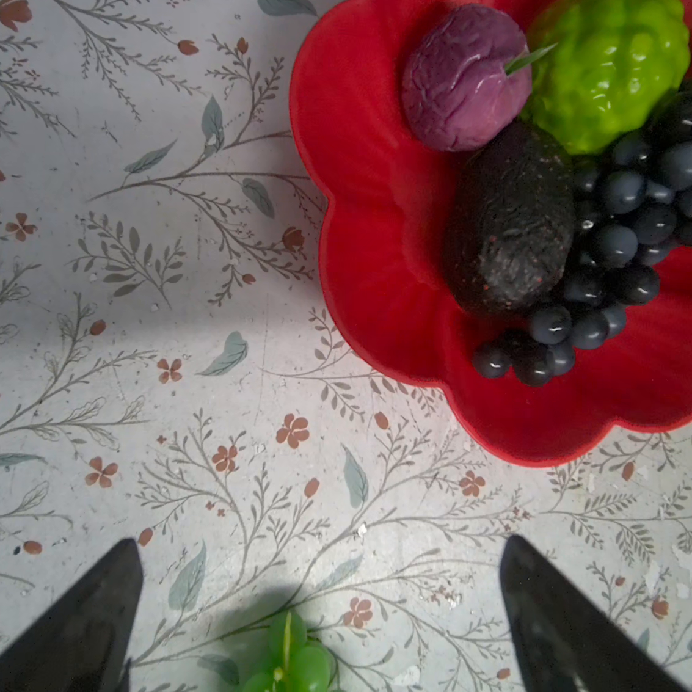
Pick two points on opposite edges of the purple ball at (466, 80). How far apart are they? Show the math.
True span ≈ 5.4 cm
Edges: (425, 38), (509, 123)
Span in pixels = √((509 - 425)² + (123 - 38)²) = 120 px
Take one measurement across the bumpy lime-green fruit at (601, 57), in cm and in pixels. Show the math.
True span ≈ 6.4 cm
Edges: (547, 8), (654, 105)
Span in pixels = √((654 - 547)² + (105 - 8)²) = 144 px
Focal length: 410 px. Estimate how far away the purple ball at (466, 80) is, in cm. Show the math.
Distance = focal length · true span / span in pixels = 410 · 5.4 / 120 = 18.4 cm
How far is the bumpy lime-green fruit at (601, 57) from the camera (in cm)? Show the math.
Distance = focal length · true span / span in pixels = 410 · 6.4 / 144 = 18.2 cm
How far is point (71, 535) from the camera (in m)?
0.19
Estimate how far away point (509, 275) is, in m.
0.18
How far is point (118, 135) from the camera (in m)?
0.20
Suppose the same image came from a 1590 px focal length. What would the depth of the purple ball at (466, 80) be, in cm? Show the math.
Distance = focal length · true span / span in pixels = 1590 · 5.4 / 120 = 71.5 cm
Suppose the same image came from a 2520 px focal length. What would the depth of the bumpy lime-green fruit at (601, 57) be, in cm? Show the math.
Distance = focal length · true span / span in pixels = 2520 · 6.4 / 144 = 112.0 cm
